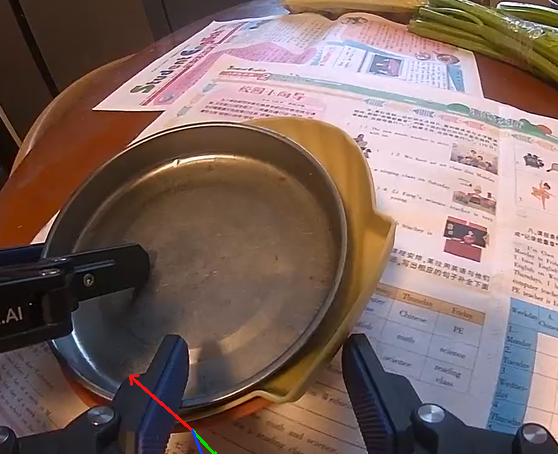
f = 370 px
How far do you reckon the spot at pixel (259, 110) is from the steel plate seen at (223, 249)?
16.2 centimeters
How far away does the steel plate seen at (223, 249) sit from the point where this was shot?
16.1 centimeters
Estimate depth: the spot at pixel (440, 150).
23.1 centimeters
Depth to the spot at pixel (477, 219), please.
18.7 centimeters
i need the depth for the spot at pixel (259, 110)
28.6 centimeters
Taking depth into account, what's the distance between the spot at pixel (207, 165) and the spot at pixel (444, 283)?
13.3 centimeters
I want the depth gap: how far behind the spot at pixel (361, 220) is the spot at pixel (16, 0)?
59.3 centimeters
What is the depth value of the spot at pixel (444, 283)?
16.4 centimeters
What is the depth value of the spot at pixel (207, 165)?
18.6 centimeters
